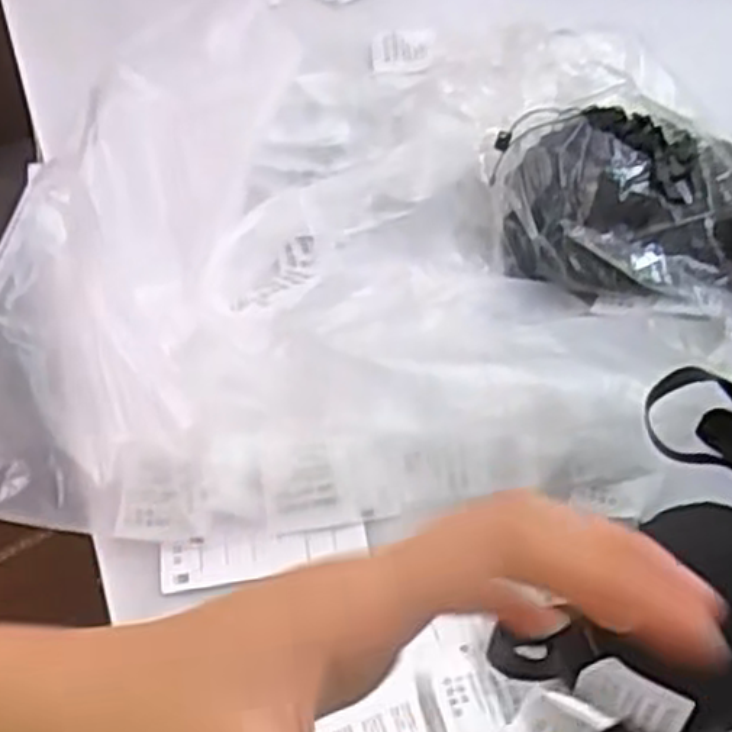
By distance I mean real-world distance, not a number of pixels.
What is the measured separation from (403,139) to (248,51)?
99 millimetres

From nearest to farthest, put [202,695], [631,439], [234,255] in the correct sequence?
[202,695]
[631,439]
[234,255]

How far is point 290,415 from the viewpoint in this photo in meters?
0.432

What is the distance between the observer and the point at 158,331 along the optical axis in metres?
0.444

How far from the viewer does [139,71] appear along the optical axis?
57.2cm

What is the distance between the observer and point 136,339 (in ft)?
1.470

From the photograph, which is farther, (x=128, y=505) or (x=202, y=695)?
(x=128, y=505)

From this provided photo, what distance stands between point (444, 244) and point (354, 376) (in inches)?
4.51

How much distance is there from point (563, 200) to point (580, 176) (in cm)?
1.4

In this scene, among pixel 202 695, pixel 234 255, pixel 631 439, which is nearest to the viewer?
pixel 202 695

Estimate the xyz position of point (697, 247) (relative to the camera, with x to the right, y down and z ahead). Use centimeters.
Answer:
(15.8, -5.6, 49.5)

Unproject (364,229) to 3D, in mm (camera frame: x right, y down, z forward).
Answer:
(-1, -63, 485)

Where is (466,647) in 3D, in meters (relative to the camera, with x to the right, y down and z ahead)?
(0.040, 0.112, 0.416)

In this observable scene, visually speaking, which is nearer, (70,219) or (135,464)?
(135,464)

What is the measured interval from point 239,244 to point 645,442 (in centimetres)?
19.7

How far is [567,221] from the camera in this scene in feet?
1.680

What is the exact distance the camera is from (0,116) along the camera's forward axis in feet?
6.212

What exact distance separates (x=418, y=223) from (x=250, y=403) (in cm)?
12.5

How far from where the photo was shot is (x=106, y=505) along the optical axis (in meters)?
0.450

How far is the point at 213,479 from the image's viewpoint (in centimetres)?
45.0

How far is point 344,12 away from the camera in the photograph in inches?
28.96

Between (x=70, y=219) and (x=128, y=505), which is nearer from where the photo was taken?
(x=128, y=505)

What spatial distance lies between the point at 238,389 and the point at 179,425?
0.033 m
